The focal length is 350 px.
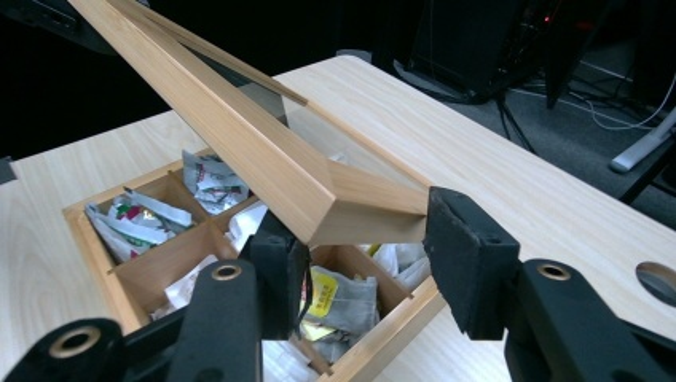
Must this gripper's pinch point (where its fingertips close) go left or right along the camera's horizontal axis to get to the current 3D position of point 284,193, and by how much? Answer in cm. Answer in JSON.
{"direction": "left", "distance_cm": 2.0}

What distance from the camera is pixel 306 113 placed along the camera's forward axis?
1.200ft

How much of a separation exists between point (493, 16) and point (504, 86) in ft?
1.185

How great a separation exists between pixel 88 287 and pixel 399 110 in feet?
1.408

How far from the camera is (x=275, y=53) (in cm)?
139.6

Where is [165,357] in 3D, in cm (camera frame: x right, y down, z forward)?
(-3.0, 2.9, 6.1)

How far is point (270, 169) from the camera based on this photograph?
0.078 m

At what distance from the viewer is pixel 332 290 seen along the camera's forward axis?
0.237 meters

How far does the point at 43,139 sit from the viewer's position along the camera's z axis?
2.907 ft

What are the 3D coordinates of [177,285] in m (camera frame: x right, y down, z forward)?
(-0.122, 0.073, 0.264)

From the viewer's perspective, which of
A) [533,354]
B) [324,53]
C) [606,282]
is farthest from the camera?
[324,53]

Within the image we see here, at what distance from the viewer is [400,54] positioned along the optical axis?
1793 mm

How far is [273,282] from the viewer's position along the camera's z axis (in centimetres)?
7.2

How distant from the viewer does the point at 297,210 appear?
74 mm

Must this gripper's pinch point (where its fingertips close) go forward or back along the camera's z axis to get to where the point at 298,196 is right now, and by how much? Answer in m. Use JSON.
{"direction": "back", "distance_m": 0.039}

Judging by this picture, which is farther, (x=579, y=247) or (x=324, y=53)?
(x=324, y=53)

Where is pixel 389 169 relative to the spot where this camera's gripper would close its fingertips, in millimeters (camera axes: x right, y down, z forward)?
(38, -25, 196)

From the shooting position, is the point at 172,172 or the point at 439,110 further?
the point at 439,110

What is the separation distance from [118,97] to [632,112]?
2.281 metres

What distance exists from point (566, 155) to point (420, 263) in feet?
5.131

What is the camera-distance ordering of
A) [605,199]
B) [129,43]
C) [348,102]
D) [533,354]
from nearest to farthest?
[533,354]
[129,43]
[605,199]
[348,102]

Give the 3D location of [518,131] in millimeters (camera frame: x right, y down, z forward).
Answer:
(830, -271, 1575)

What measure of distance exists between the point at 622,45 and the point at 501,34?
34.19 inches

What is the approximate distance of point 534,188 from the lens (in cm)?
41.3

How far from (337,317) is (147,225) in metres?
0.161

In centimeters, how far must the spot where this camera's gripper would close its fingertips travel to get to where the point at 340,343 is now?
15.6

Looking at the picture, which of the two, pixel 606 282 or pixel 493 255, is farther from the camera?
pixel 606 282
